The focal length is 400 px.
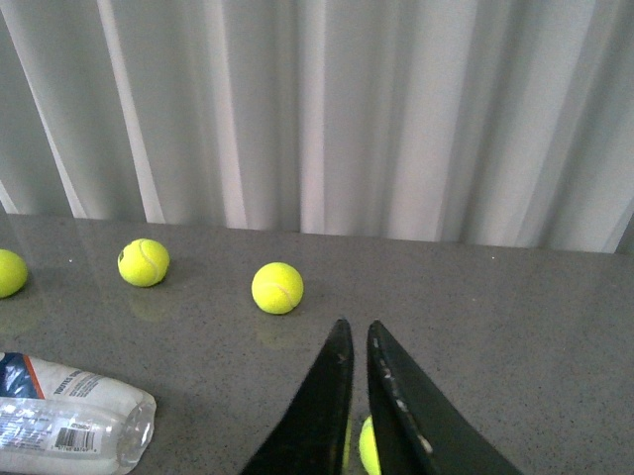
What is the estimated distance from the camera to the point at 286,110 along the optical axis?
62.4 cm

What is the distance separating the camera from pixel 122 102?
61.1 cm

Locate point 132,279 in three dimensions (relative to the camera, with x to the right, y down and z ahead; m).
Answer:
(-0.256, 0.052, 0.543)

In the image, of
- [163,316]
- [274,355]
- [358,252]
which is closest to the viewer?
[274,355]

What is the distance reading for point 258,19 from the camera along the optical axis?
21.77 inches

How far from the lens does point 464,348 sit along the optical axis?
478mm

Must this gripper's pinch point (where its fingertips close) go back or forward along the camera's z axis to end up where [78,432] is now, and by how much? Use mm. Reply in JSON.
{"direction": "forward", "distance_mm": 205}

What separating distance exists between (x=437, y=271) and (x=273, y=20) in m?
0.45

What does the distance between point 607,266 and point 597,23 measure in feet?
1.21

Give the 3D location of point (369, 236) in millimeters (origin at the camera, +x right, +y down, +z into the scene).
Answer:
(96, -12, 736)

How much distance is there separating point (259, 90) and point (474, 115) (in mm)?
336

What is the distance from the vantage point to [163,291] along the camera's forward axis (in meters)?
0.56

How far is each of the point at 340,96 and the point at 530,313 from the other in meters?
0.41

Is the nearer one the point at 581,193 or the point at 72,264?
the point at 72,264

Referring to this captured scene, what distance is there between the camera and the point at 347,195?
0.68 m

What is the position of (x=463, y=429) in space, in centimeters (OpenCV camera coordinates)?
(2.4, 3.0, 6.3)

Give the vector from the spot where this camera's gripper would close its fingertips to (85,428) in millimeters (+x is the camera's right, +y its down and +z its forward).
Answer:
(-190, 124, 206)

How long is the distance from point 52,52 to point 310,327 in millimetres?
570

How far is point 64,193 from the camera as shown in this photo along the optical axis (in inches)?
29.15

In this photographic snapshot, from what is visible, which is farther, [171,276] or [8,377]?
[171,276]

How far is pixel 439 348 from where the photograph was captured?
0.48 m

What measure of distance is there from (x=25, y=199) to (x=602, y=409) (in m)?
0.95

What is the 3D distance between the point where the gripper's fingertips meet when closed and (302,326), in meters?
0.41

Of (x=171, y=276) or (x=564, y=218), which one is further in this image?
(x=564, y=218)

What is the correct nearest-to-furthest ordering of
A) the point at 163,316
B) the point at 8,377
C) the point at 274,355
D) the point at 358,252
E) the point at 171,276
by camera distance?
the point at 8,377, the point at 274,355, the point at 163,316, the point at 171,276, the point at 358,252

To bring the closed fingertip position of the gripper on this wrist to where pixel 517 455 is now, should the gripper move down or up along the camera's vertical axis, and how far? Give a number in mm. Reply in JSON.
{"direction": "down", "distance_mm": 176}

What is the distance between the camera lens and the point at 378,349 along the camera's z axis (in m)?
0.09
